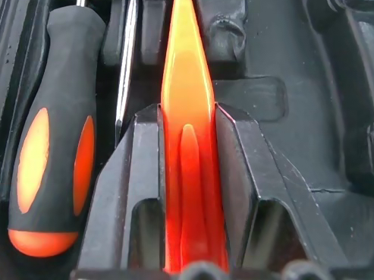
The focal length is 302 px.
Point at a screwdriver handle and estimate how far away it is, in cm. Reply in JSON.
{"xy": [53, 159], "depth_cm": 9.4}
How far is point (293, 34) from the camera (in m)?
0.126
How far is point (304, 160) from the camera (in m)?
0.107
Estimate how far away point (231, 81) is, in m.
0.121
